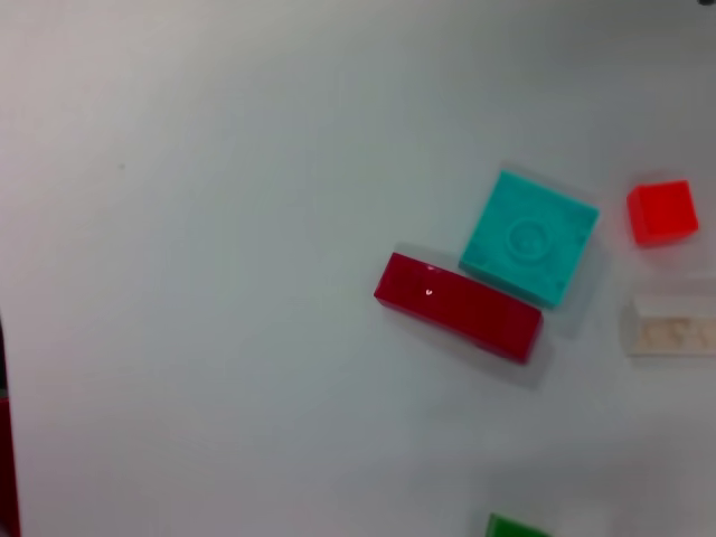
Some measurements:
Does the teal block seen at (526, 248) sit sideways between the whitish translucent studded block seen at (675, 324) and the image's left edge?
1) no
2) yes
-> 2)
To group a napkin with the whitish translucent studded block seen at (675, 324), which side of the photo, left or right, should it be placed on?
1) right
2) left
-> 1)
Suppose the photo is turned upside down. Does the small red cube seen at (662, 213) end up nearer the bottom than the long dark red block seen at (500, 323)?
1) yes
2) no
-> 1)
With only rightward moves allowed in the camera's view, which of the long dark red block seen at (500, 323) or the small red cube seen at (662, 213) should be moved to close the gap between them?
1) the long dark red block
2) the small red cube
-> 1)
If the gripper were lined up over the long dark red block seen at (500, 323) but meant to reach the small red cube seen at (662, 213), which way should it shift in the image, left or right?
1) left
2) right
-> 2)
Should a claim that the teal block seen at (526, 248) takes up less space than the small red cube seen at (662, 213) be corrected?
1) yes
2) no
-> 1)
